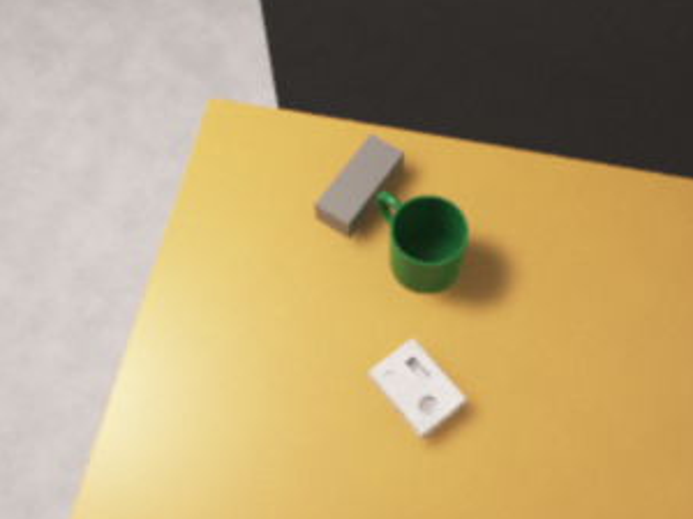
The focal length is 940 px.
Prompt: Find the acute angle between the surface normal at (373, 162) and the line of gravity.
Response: Around 0 deg.

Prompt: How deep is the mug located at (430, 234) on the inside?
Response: Around 7.1 cm.

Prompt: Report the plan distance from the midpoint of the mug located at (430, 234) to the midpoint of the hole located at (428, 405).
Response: Around 15.7 cm.

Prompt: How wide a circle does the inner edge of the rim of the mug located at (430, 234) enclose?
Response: Around 7.0 cm.

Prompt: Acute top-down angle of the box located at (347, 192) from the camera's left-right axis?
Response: Around 55 deg.

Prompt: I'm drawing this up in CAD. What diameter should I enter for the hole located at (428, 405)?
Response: Around 1.9 cm.

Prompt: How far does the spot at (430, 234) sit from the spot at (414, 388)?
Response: Around 17.3 cm.

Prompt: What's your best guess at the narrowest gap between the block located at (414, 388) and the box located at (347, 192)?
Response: Around 13.1 cm.

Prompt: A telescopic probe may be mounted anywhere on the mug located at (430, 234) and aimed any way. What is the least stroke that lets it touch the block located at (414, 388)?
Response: Around 5.4 cm.

